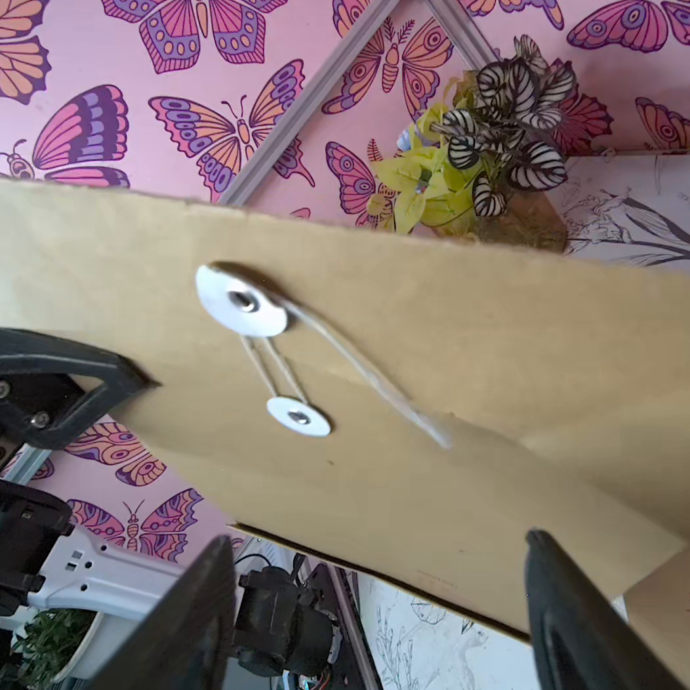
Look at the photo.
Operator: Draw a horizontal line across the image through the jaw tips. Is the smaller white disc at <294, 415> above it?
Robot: Yes
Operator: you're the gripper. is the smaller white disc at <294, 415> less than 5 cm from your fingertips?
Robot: No
